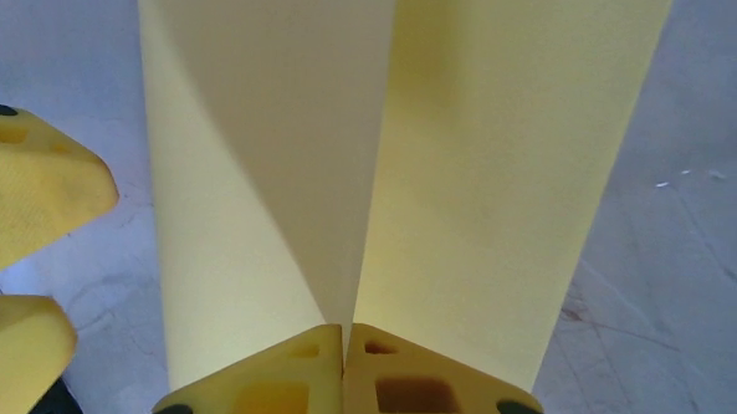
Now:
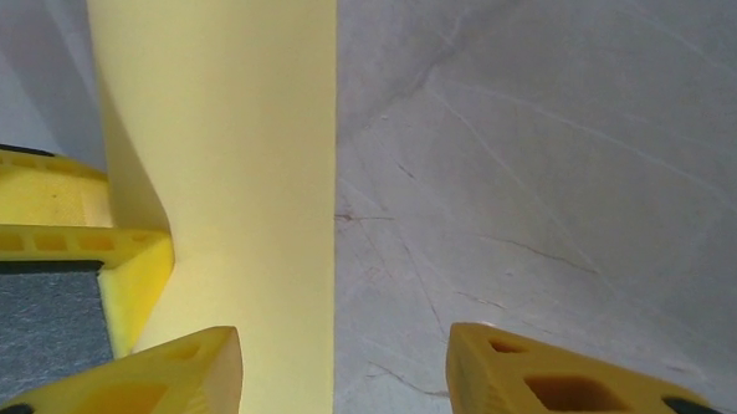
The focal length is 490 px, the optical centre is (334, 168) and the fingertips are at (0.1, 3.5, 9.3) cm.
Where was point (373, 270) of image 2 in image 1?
[603, 406]
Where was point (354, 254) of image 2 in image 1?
[571, 370]
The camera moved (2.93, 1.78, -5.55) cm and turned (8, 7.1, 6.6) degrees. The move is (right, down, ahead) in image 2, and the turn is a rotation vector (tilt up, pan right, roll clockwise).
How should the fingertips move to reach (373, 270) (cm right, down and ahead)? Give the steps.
Same point in image 1: (603, 406)
Lens distortion: small
With the camera's turn undone = (603, 406) rotated by (-8, -7.1, -6.6) degrees = (574, 448)
Shift in x = 574 - 373 = 201 px
Pixels from centre = 574 - 334 = 240 px
Depth = (focal length · move right - pixels from centre · move ahead) / shift = (490 · 2.93 - 240 · (-5.55)) / 201 = (1435.7 - (-1332)) / 201 = 2767.7 / 201 = 13.8 cm
Right of the camera = (x - centre x) · depth / focal length = (373 - 334) · 13.8 / 490 = 1.1 cm
Down from the camera = (y - centre y) · depth / focal length = (270 - 168) · 13.8 / 490 = 2.9 cm
Offset = (right, down, depth) - fingertips = (1.1, 2.9, 13.8) - (0.1, 3.5, 9.3) = (1.0, -0.6, 4.5) cm
Is that point where the fingertips would close? no
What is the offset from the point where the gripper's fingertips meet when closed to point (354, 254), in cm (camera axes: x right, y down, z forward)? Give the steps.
Same point in image 1: (571, 370)
Lens distortion: small
With the camera's turn undone = (571, 370) rotated by (-8, -7.1, -6.6) degrees = (538, 415)
Shift in x = 538 - 354 = 184 px
Pixels from centre = 538 - 334 = 204 px
Depth = (focal length · move right - pixels from centre · move ahead) / shift = (490 · 2.93 - 204 · (-5.55)) / 184 = (1435.7 - (-1132.2)) / 184 = 2567.9 / 184 = 14.0 cm
Right of the camera = (x - centre x) · depth / focal length = (354 - 334) · 14.0 / 490 = 0.6 cm
Down from the camera = (y - centre y) · depth / focal length = (254 - 168) · 14.0 / 490 = 2.5 cm
Offset = (right, down, depth) - fingertips = (0.6, 2.5, 14.0) - (0.1, 3.5, 9.3) = (0.5, -1.0, 4.7) cm
Is that point where the fingertips would close? no
